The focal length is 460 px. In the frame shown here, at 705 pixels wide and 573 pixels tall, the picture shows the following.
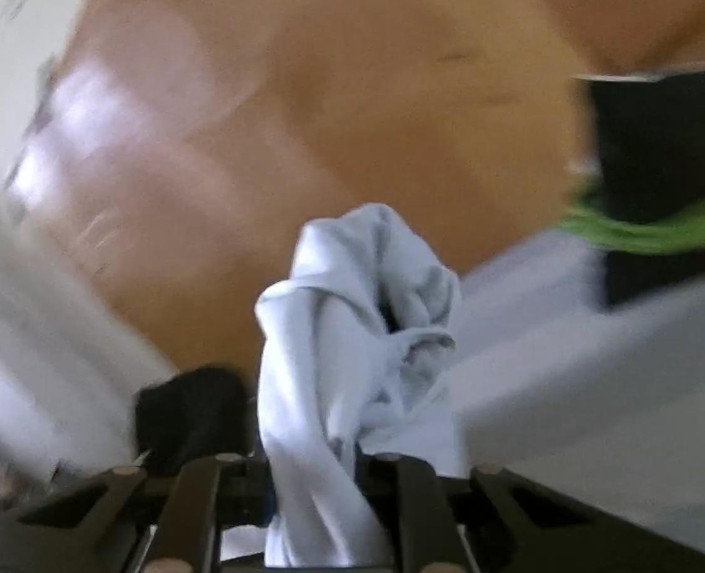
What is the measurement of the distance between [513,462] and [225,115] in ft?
1.537

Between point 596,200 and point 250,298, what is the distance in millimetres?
476

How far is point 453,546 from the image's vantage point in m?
0.060

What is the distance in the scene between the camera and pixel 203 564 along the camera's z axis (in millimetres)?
53

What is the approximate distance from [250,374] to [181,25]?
52.8 cm

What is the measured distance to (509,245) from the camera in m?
0.494

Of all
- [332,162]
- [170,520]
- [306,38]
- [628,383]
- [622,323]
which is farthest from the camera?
[332,162]

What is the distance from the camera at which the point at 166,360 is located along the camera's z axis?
30.23 inches

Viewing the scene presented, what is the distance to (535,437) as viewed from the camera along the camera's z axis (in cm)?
24.4

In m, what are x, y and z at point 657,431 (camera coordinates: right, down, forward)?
(0.151, 0.065, 0.182)

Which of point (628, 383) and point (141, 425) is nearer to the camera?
point (628, 383)

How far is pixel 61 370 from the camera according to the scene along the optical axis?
0.784 metres

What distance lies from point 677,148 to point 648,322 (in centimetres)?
12.2

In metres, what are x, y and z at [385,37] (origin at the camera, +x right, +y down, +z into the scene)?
(0.039, -0.251, 0.422)

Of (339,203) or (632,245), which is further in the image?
(339,203)

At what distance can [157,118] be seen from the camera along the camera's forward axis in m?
0.530

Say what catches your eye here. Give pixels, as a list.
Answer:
- white garment (365, 313)

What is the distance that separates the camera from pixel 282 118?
49.5 centimetres
